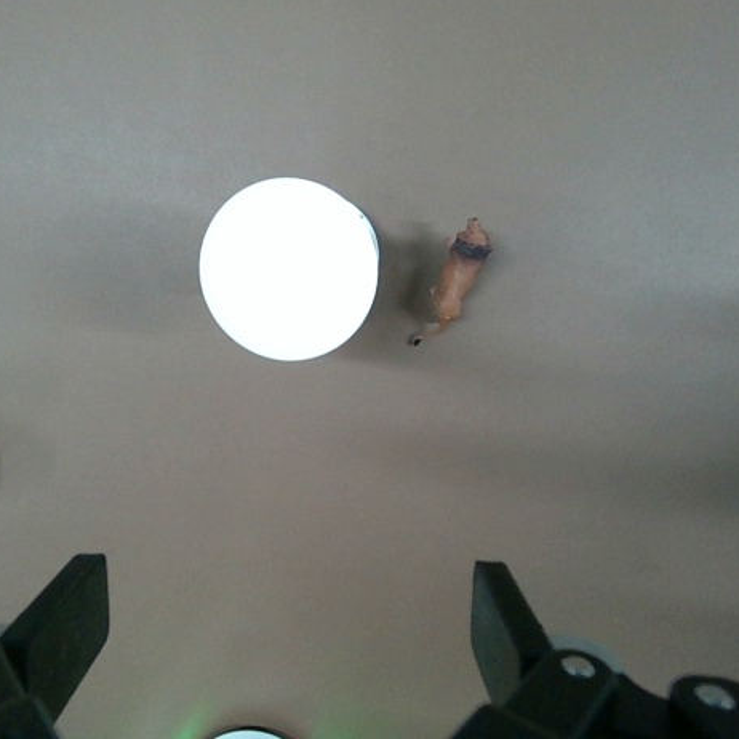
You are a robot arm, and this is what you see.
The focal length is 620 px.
<question>What move in the gripper's own frame would carry the fingertips to the lion statue near (458,277)? Answer in centimetres. Leave out the unit. Count left and up and forward as positive.</question>
<answer>(-12.5, 10.3, 40.6)</answer>
